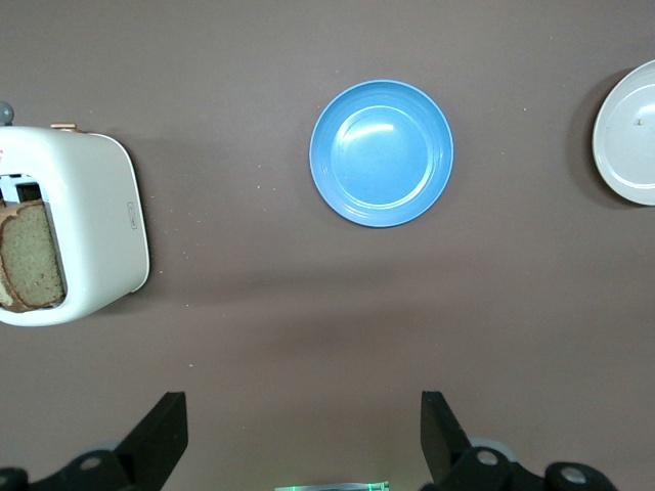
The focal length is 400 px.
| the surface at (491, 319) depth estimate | 24.2 inches |
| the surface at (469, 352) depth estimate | 24.6 inches |
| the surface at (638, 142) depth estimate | 21.9 inches |
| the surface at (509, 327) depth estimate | 24.3 inches |
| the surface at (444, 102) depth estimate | 21.8 inches |
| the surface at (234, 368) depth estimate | 24.8 inches |
